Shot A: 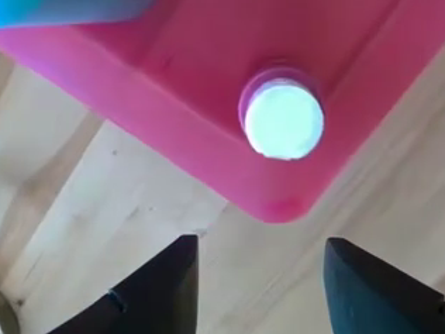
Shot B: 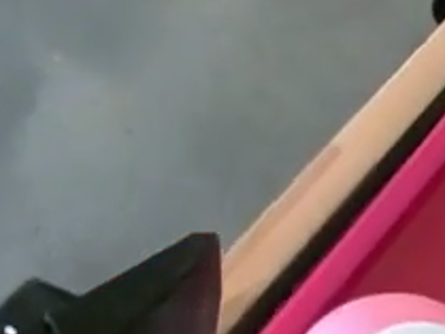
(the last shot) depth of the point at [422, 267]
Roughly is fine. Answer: 28 centimeters.
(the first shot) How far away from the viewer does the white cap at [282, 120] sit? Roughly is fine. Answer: 16 centimeters.
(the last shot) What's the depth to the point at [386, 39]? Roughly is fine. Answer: 133 centimeters.
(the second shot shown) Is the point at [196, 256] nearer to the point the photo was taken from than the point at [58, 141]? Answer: Yes.
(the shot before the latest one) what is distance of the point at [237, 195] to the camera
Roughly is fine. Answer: 20 centimeters.
